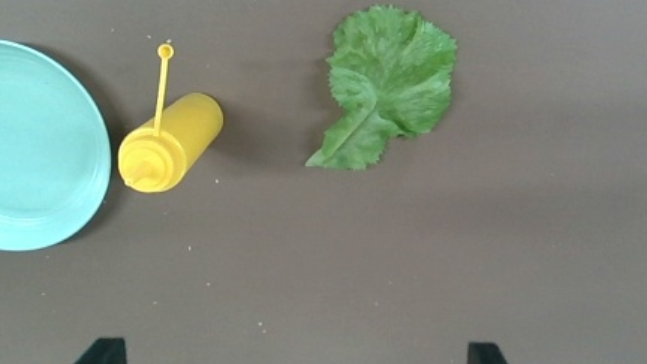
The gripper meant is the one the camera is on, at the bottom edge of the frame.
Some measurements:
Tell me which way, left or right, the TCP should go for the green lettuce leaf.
Right
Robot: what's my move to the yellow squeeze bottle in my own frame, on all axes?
0.110 m to the left, 0.027 m up, 0.233 m forward
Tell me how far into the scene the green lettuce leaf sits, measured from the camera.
0.515 m
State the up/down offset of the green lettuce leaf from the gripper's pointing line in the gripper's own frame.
0.093 m up
